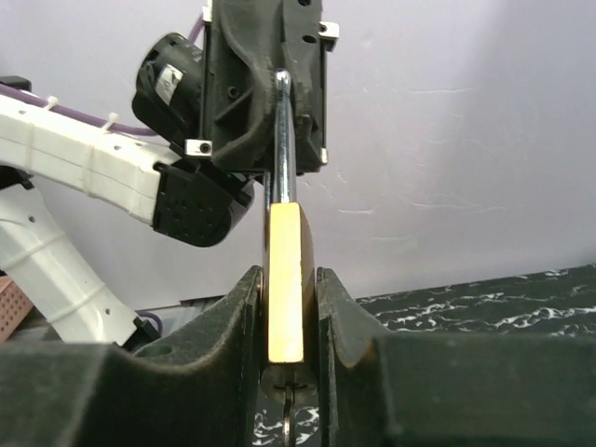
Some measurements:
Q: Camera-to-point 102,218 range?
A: 731 mm.
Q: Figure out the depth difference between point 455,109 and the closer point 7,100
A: 283 mm.
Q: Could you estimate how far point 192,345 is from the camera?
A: 77 mm.
